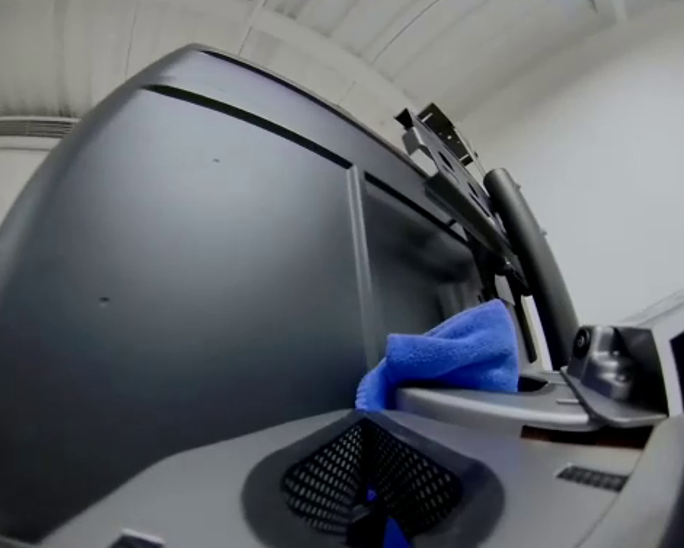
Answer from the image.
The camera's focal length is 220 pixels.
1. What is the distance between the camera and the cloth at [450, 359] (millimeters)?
102 mm
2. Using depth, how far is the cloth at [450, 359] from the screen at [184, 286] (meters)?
0.146 m
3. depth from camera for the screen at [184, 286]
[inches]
4.1 in
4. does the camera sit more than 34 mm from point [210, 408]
yes
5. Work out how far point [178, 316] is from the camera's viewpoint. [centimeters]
9.5 cm
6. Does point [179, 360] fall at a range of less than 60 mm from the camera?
no
